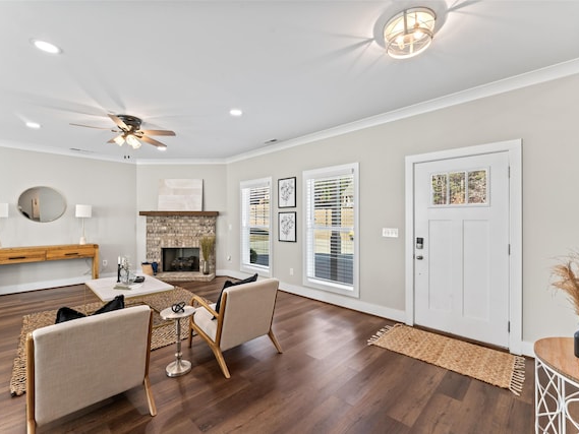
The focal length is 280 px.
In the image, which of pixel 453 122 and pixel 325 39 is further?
pixel 453 122

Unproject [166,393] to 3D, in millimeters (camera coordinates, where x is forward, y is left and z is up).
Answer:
(2114, 958, -1373)

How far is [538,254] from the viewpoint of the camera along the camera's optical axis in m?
2.68

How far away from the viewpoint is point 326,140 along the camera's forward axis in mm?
4369

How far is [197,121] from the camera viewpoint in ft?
12.6

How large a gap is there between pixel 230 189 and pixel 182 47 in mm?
4160

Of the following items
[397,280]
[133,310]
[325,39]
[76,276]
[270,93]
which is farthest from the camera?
[76,276]

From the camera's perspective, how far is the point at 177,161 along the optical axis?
6.23 m

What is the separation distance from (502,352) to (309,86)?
3.27 m

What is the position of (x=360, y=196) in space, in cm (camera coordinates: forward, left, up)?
(397, -101, 29)

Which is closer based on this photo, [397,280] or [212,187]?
[397,280]

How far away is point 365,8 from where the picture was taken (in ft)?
5.84

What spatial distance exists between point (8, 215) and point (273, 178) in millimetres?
4702

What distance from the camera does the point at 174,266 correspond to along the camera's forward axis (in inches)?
251

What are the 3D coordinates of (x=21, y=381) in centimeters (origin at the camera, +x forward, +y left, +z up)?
(218, 218, -134)

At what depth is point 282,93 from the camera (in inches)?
117

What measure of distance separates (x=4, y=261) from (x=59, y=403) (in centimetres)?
437

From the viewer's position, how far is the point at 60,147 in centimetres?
514

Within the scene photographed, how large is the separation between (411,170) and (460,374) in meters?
2.18

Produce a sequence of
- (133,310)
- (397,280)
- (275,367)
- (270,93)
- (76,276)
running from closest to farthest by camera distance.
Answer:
(133,310) < (275,367) < (270,93) < (397,280) < (76,276)

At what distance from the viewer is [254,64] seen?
2403 millimetres

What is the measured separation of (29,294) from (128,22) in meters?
5.28

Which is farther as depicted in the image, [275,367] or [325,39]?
[275,367]
